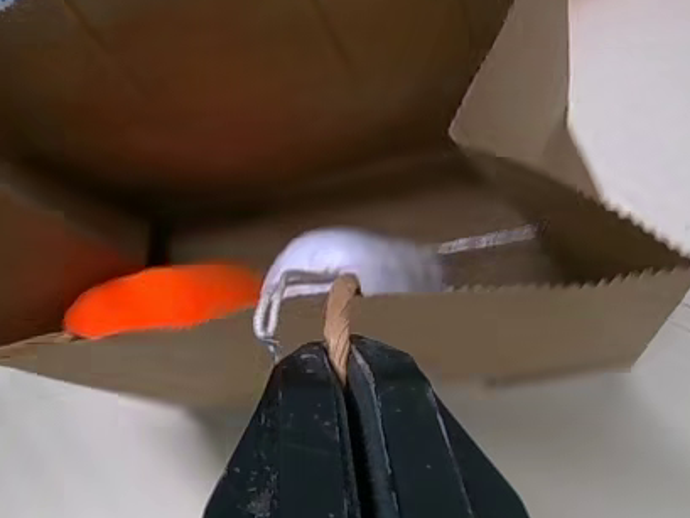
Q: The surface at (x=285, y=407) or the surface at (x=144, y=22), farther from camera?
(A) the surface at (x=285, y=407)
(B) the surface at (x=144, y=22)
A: B
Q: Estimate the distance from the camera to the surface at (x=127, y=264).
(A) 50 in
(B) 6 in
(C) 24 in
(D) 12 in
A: D
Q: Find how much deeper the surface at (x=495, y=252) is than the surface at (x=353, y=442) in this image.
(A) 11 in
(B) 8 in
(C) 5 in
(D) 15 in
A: B
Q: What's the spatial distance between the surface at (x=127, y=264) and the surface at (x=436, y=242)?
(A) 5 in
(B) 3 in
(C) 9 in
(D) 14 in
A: A
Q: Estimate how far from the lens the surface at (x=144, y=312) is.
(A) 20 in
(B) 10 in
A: B
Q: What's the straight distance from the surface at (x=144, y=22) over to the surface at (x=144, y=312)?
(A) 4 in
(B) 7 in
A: A
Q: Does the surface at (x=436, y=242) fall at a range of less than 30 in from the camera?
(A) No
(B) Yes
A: B
